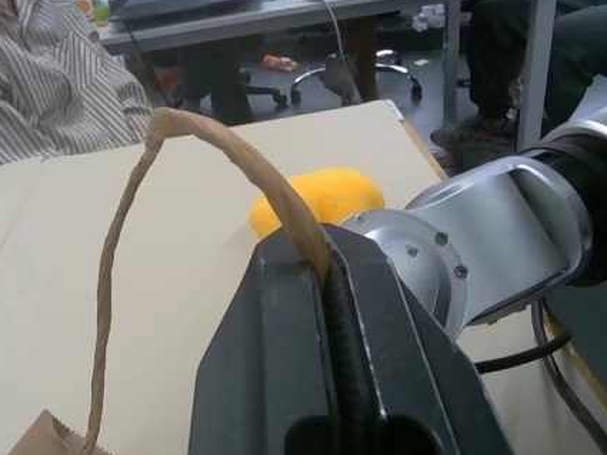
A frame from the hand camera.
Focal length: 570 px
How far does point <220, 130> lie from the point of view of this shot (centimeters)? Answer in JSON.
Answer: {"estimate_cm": 8.3}
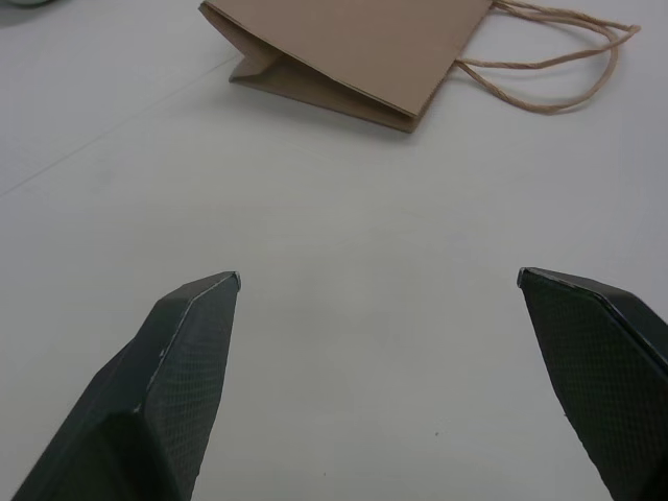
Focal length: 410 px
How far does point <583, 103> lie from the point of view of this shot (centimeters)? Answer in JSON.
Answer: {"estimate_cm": 24.3}
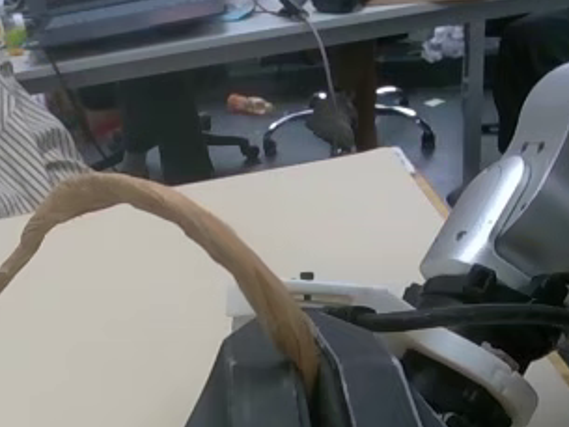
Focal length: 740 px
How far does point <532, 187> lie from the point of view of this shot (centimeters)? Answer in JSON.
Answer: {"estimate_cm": 29.8}
